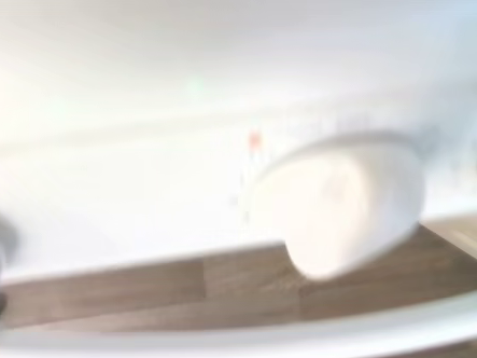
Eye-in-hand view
Prompt: Determine the physical width of the oven knob at (341,202). (Unit: cm)
Response: 4.8

